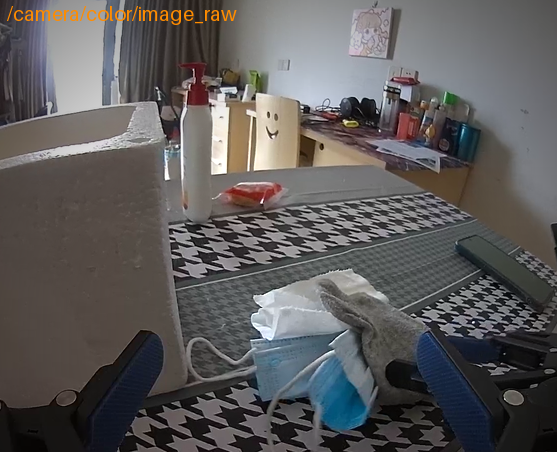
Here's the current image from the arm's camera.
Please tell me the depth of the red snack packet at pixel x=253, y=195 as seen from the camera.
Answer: I'd say 438mm.
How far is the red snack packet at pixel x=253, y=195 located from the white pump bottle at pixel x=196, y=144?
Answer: Around 120mm, point to point.
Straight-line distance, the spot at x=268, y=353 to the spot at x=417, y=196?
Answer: 509mm
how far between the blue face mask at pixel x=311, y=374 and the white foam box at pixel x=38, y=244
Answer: 170mm or so.
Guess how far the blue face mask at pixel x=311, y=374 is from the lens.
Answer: It's about 179mm away.
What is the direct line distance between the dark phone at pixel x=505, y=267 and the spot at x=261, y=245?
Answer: Around 334mm, point to point.
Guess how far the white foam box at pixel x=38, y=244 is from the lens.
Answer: Somewhere near 102mm.
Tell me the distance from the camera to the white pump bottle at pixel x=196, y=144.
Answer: It's roughly 350mm from the lens.
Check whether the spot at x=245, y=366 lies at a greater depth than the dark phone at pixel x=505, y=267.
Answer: no
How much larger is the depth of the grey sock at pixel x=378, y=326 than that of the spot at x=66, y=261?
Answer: Depth difference is 85mm.
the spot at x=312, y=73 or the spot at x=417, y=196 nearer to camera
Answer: Looks like the spot at x=417, y=196.
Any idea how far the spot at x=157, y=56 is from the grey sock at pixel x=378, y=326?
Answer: That's roughly 3817mm.
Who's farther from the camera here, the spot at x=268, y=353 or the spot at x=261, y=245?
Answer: The spot at x=261, y=245 sits farther back.
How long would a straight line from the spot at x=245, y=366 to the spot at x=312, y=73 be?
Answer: Around 2041mm.
